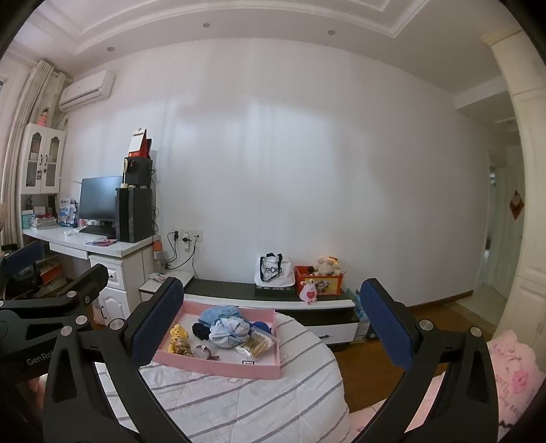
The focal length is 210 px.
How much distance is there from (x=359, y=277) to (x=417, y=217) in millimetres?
850

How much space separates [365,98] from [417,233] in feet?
4.587

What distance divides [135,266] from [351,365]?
168.9cm

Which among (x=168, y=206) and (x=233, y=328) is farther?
(x=168, y=206)

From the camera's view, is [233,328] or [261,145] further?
[261,145]

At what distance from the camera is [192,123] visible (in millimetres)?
1524

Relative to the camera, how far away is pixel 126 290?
1.094 metres

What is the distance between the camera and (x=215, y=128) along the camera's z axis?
1.540 metres

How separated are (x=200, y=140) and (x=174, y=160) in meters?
0.266

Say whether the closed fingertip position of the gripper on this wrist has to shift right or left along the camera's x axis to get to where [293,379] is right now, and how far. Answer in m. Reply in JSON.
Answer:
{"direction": "right", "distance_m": 0.048}

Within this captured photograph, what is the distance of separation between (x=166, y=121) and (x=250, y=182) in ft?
3.066

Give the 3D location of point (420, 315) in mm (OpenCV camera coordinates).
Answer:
(1644, 1032, 1721)

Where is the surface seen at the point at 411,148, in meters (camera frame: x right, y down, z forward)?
(1.373, -0.712, 1.634)

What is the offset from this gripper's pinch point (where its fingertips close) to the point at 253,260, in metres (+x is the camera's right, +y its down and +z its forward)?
(-0.140, 0.271, 1.536)

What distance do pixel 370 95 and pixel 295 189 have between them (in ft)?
3.946

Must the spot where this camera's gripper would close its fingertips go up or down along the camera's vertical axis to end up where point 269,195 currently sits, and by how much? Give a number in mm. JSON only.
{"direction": "up", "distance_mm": 242}

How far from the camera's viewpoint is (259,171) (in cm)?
159.7

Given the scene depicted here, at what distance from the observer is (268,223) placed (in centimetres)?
164.4

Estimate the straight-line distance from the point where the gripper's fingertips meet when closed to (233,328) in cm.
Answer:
37.7

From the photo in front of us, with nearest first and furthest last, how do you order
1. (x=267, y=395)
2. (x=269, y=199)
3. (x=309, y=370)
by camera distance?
(x=267, y=395) < (x=309, y=370) < (x=269, y=199)

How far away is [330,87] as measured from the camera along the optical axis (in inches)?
60.66

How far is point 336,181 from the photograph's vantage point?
163.3cm

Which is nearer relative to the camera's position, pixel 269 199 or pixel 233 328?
pixel 233 328

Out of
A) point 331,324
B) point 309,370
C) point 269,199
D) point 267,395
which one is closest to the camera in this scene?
point 267,395

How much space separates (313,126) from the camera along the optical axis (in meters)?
1.575

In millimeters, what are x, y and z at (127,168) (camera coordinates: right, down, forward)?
(-1075, -398, 1289)

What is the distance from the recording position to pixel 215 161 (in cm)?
157.1
